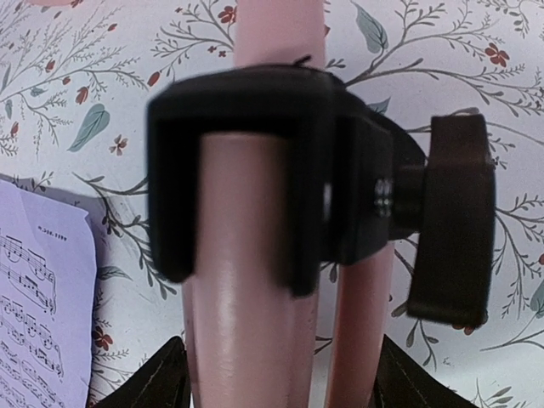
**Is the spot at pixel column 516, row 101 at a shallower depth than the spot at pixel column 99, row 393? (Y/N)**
Y

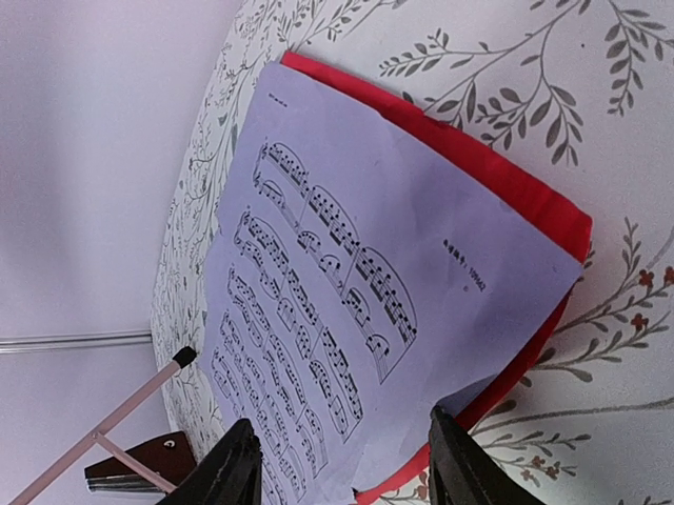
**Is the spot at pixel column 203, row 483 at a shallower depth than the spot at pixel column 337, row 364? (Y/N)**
Y

